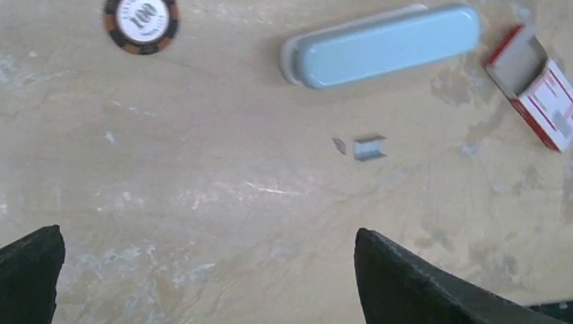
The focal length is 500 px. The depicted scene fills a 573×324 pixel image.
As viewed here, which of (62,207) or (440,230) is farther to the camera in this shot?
(440,230)

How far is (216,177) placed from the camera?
11.77 inches

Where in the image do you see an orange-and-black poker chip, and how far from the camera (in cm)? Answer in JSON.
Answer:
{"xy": [142, 15], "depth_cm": 25.4}

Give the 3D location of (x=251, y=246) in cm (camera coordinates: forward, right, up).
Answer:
(32.1, -2.4, -5.5)

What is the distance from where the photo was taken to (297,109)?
0.311 metres

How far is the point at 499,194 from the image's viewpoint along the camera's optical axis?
0.406 meters

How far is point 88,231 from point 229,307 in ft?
0.355

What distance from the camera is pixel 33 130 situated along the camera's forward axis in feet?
0.811

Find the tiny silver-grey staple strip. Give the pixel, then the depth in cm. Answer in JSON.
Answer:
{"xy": [368, 148], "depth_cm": 34.0}

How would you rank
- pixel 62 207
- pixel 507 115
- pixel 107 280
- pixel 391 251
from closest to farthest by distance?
pixel 391 251, pixel 62 207, pixel 107 280, pixel 507 115

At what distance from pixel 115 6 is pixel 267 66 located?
0.093m

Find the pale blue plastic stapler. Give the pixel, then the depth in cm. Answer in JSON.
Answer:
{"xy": [381, 46], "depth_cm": 27.2}

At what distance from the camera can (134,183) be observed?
0.278 meters

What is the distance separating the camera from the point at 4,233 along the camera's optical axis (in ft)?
0.831

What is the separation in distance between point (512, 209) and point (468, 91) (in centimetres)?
11.5

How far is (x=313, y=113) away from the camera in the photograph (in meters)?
0.316

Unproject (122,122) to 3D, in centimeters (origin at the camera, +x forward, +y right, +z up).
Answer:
(26.6, -9.1, 2.2)

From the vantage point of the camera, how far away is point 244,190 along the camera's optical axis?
1.013 feet

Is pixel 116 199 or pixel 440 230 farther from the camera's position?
pixel 440 230

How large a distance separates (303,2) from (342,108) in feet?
0.235
